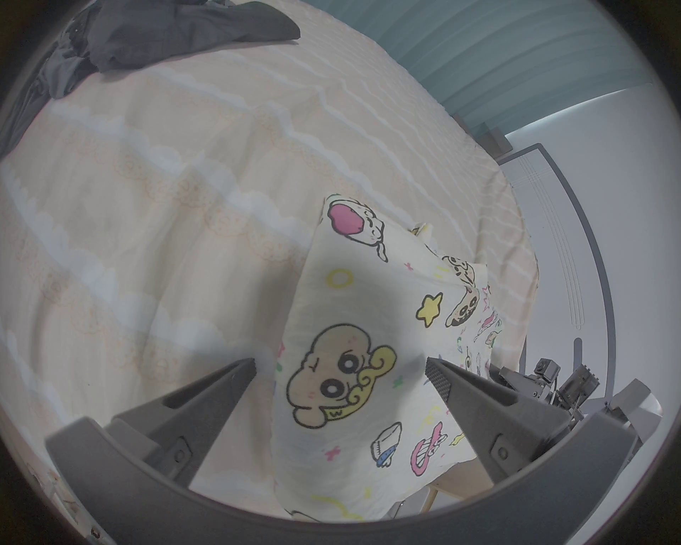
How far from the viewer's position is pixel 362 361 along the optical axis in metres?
0.074

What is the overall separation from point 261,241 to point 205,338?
0.057 metres

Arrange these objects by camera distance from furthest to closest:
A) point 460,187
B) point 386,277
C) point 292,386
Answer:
point 460,187 → point 386,277 → point 292,386

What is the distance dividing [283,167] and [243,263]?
0.236ft

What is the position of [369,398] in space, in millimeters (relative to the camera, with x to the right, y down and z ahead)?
(13, 56, 72)

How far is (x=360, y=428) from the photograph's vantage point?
0.067 metres

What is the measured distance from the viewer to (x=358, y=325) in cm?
7.8

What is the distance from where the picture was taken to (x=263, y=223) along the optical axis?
0.324ft

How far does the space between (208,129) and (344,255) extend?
12.4cm

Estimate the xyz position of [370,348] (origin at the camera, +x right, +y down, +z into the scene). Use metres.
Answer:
(0.014, 0.033, 0.077)

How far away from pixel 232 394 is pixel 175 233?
0.080 metres

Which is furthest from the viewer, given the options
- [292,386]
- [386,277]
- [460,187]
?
[460,187]

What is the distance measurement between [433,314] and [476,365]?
153 mm

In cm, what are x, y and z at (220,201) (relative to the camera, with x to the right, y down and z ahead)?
(-6.6, -3.9, 8.6)

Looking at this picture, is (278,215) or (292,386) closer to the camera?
(292,386)

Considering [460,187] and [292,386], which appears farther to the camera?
[460,187]

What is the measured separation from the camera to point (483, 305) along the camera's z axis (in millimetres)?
142

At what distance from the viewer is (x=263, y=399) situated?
78 millimetres

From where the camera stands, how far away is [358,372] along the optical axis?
72mm

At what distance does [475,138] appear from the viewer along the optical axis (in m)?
1.049

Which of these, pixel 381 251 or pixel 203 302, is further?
pixel 381 251

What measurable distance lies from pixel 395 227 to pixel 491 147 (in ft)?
5.205

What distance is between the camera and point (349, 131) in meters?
0.162
